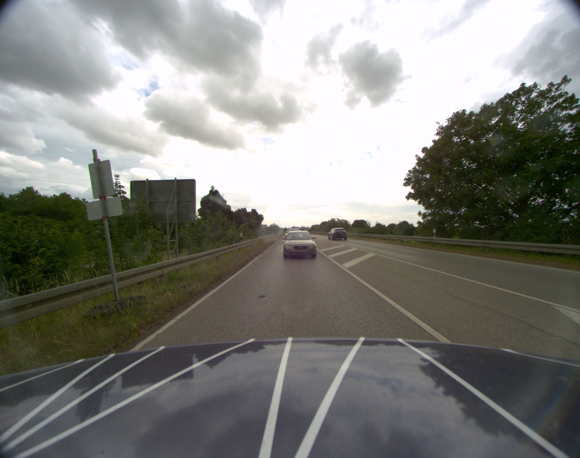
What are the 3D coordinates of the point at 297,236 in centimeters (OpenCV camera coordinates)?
(43, 42, 1247)

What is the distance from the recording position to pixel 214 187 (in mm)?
27501

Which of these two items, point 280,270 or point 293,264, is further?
point 293,264

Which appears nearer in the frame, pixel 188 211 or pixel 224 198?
pixel 188 211

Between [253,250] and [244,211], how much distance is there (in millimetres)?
37262

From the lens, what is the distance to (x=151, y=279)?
485 centimetres

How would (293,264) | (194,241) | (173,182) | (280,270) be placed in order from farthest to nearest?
(194,241) > (293,264) > (280,270) > (173,182)

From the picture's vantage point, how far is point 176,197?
7.37 meters

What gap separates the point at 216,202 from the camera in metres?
27.1

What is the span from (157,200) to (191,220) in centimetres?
154

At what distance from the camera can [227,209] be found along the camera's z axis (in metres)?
28.3

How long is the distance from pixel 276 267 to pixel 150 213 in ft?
17.2

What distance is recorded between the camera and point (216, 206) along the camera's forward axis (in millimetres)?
26892

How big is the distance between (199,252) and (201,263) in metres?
4.97

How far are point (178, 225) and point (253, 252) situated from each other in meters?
6.83

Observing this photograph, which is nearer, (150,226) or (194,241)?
(150,226)

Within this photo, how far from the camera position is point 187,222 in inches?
290

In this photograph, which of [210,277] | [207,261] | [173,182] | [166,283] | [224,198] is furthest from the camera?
[224,198]

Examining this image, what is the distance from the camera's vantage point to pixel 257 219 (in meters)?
57.5

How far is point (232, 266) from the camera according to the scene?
8.52 meters

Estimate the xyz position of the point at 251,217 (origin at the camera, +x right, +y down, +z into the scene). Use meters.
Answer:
(-9.18, -2.67, 50.55)

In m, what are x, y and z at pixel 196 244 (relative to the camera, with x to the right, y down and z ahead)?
(-5.21, 0.87, 11.79)

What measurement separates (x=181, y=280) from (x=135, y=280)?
1.65 meters
